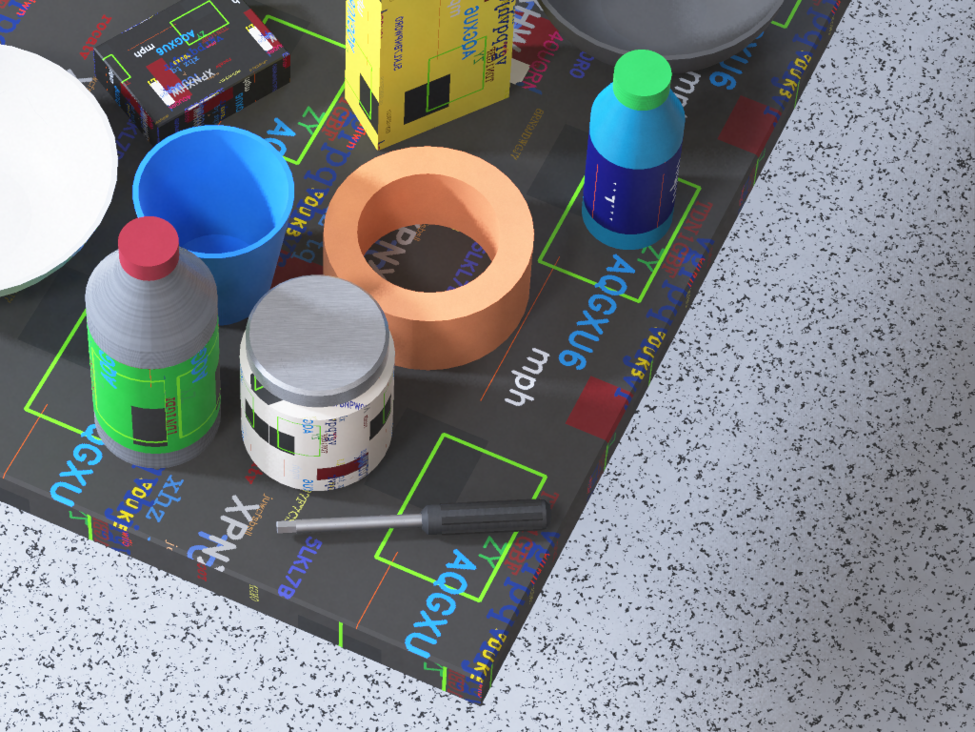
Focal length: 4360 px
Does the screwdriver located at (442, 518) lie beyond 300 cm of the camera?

no

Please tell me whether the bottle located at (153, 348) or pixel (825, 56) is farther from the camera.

pixel (825, 56)

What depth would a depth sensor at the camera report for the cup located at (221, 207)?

234 cm

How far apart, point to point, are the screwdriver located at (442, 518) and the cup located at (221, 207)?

22 cm

